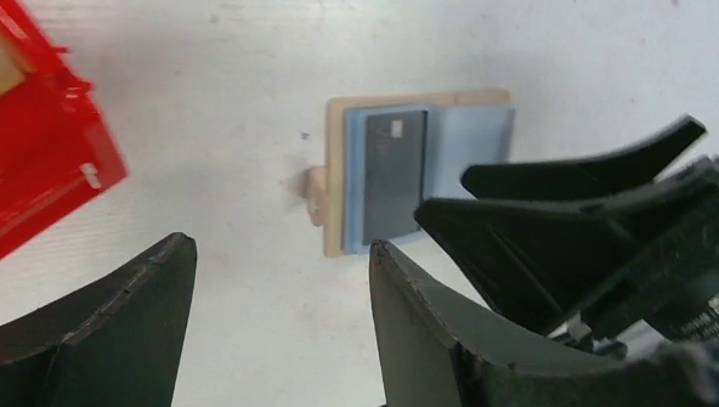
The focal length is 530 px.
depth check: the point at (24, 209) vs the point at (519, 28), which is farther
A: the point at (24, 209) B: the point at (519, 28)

B

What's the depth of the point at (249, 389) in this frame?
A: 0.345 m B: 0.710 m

A

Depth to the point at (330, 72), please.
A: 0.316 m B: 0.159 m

A

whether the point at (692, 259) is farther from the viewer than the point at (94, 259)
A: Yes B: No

B

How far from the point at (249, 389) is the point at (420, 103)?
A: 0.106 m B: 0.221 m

B

